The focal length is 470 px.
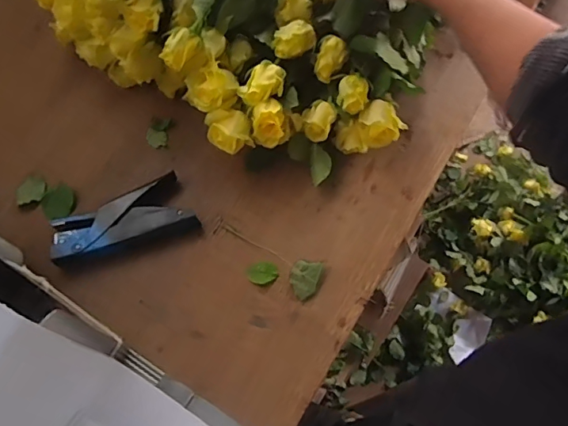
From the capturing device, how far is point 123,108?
1.994ft

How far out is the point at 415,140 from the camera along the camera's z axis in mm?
584

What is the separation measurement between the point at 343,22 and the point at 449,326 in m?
1.049

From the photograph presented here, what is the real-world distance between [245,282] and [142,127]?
0.241m

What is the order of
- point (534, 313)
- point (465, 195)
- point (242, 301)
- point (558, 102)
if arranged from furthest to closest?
point (465, 195) → point (534, 313) → point (242, 301) → point (558, 102)

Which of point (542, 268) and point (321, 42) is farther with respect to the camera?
point (542, 268)

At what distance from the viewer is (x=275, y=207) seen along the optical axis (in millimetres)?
553

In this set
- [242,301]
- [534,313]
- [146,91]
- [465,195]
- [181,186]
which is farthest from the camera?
[465,195]

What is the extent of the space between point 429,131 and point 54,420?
0.511m

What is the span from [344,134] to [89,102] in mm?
331

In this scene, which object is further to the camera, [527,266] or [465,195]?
[465,195]

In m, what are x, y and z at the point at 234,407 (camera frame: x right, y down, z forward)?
(-0.047, 0.184, 0.445)

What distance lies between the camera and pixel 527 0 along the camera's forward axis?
0.696 meters

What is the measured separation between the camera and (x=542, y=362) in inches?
9.75

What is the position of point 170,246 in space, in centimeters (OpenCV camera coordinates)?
(-12.5, 3.7, 52.4)

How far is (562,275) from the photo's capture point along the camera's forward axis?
50.62 inches

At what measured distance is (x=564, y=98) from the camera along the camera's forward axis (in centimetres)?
34.5

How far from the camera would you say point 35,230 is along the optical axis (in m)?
0.533

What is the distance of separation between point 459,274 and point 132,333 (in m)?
1.110

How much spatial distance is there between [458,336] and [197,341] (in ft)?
3.387

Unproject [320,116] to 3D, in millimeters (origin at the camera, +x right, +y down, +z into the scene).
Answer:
(41, -109, 522)

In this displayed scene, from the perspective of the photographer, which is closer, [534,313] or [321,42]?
[321,42]

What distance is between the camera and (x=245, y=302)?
50.0cm
